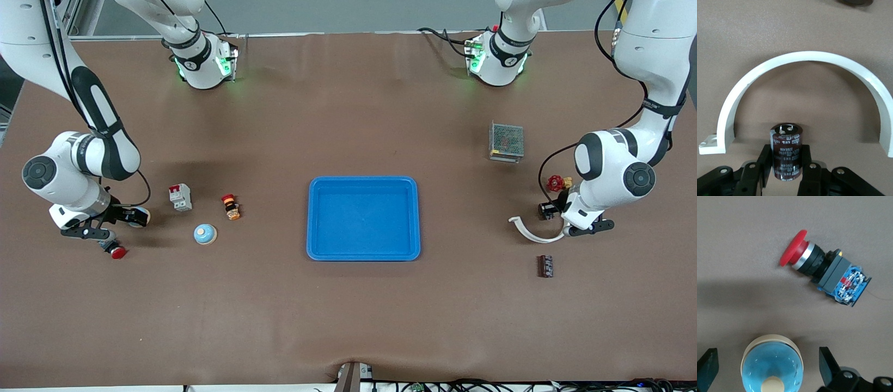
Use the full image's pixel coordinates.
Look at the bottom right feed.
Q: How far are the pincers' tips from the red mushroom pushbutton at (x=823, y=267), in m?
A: 0.093
